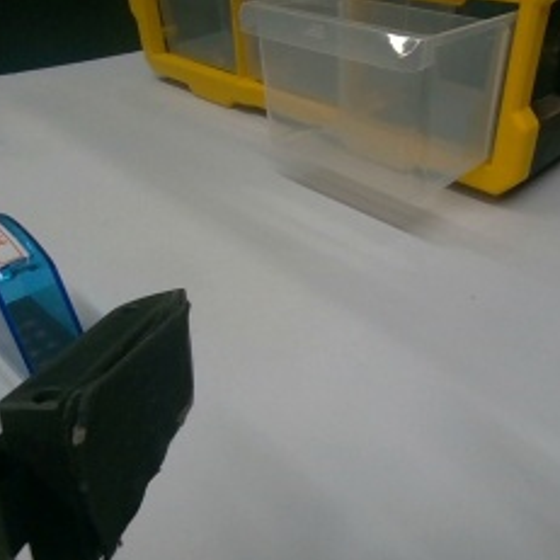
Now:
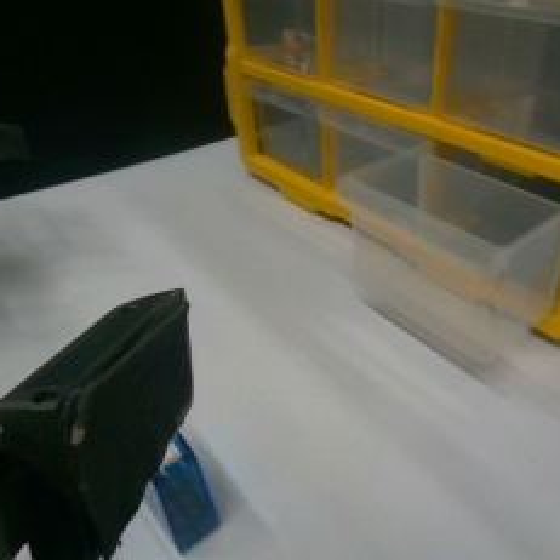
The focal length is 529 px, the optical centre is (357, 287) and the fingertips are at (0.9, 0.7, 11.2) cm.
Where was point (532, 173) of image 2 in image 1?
[461, 1]
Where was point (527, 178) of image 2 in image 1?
[457, 5]
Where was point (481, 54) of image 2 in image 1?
out of view
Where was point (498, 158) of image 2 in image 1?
out of view
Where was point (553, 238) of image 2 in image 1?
[486, 71]
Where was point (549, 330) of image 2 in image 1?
[484, 185]
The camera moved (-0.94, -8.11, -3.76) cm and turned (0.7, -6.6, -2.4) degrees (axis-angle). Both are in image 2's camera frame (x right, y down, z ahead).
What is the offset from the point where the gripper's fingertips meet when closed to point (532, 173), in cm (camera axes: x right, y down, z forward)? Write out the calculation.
In image 1: (461, 1)
Lens distortion: small
Corrected for the turn = (461, 1) rotated by (-0.7, 6.6, 2.4) degrees = (537, 7)
Shift in y = 7 - 173 = -166 px
Pixels from centre = 7 - 287 = -280 px
Depth = (focal length · move down - pixels from centre · move ahead) / shift = (529 · (-8.11) - (-280) · (-3.76)) / (-166) = (-4290.19 - 1052.8) / (-166) = -5342.99 / (-166) = 32.2 cm
Right of the camera = (x - centre x) · depth / focal length = (532 - 357) · 32.2 / 529 = 10.7 cm
Down from the camera = (y - centre y) · depth / focal length = (173 - 287) · 32.2 / 529 = -6.9 cm
Offset = (right, down, depth) - fingertips = (10.7, -6.9, 32.2) - (0.9, 0.7, 11.2) = (9.8, -7.6, 21.0) cm
Between the fingers? no
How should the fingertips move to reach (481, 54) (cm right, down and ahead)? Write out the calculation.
In image 1: out of view, so can't triangulate
Depth ≈ 31.3 cm
Right of the camera = (x - centre x) · depth / focal length = (481 - 357) · 31.3 / 529 = 7.3 cm
Down from the camera = (y - centre y) · depth / focal length = (54 - 287) · 31.3 / 529 = -13.8 cm
Offset = (right, down, depth) - fingertips = (7.3, -13.8, 31.3) - (0.9, 0.7, 11.2) = (6.4, -14.5, 20.1) cm
Between the fingers? no
